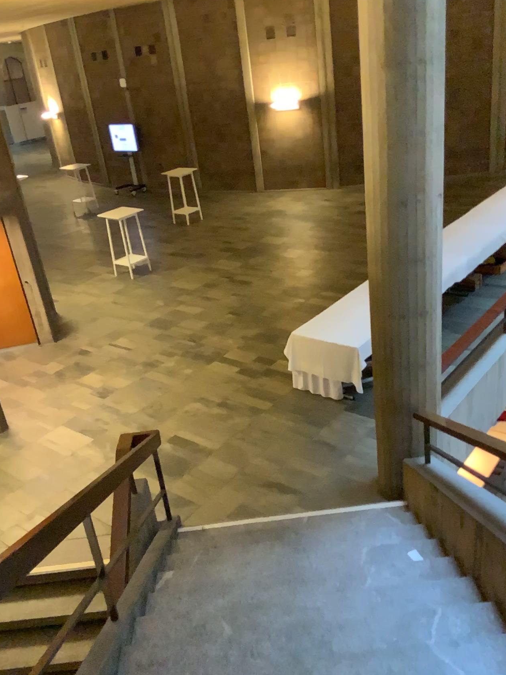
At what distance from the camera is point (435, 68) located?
400cm

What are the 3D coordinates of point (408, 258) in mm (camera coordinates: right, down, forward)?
(1094, -558, 4485)

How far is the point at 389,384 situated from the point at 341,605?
1.93 metres

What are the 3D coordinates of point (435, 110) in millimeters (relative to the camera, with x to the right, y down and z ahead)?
(1174, -1463, 4101)

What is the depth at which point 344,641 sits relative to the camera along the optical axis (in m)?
3.02

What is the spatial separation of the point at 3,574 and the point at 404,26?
3.67 m

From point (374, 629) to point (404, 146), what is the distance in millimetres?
2907

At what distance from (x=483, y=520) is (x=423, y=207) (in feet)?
6.96

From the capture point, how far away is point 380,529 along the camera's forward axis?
15.3 ft

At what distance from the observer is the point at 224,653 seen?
3105 mm

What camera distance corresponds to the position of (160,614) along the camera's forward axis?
363 cm

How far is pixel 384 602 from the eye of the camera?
3423 millimetres

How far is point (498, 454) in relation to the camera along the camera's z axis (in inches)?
124

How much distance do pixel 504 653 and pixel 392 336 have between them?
94.9 inches

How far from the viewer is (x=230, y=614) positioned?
3.51 metres

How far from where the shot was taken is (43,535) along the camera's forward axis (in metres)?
2.50

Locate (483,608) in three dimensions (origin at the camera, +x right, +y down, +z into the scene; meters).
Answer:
(1.18, 1.38, 3.23)
